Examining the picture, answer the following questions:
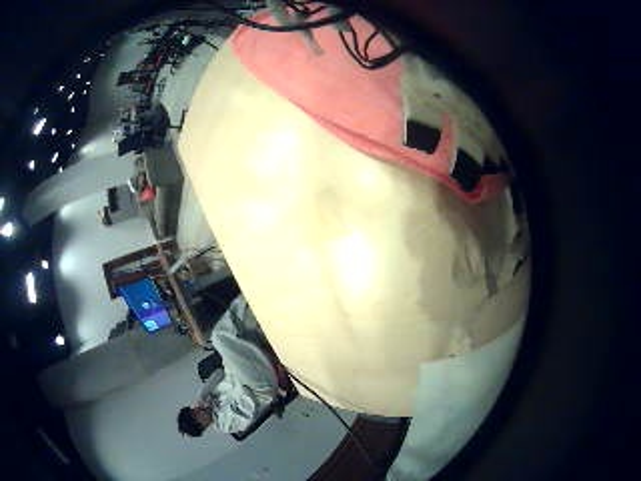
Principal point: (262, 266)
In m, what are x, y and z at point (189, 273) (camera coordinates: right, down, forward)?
(-1.249, 0.117, 2.422)

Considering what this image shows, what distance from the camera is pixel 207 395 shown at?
864mm

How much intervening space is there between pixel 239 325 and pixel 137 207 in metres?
4.20

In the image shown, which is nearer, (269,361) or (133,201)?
(269,361)

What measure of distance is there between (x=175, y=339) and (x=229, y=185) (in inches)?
96.49

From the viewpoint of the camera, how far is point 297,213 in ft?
0.52

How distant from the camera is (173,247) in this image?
3789 mm

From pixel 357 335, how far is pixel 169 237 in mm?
4507

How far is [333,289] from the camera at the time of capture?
157 millimetres

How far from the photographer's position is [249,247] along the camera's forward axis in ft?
0.80

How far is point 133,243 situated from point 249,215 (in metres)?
4.32

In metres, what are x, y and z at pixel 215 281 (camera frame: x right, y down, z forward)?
(-0.336, 0.107, 1.049)

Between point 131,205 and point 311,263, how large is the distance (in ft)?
14.80

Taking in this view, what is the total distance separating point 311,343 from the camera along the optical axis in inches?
8.39

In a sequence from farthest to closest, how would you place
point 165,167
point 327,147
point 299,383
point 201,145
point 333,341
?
point 165,167 > point 299,383 > point 201,145 > point 333,341 > point 327,147

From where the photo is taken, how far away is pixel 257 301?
285mm

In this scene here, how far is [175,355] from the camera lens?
1.78m

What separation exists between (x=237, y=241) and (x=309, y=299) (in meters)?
0.16

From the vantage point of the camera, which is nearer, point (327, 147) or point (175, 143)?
point (327, 147)

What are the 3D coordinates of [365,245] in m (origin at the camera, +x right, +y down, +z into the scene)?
(0.092, -0.019, 0.117)

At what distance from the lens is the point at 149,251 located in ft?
10.85

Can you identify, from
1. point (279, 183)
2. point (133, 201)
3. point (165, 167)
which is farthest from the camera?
point (133, 201)

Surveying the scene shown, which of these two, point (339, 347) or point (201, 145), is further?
point (201, 145)
